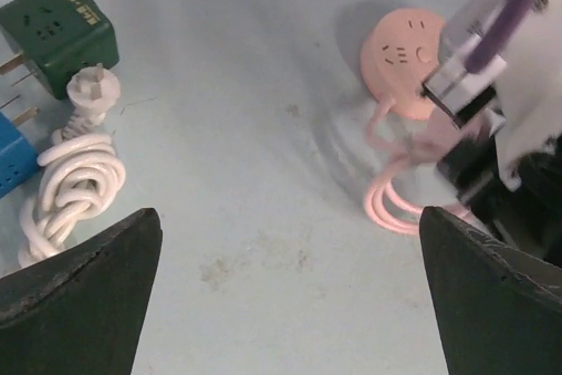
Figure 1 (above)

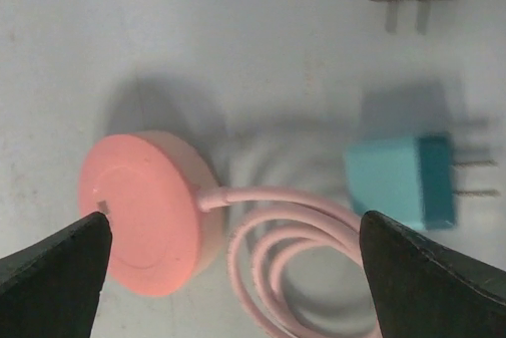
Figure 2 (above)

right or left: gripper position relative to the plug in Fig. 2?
Left

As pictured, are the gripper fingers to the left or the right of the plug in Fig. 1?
Right

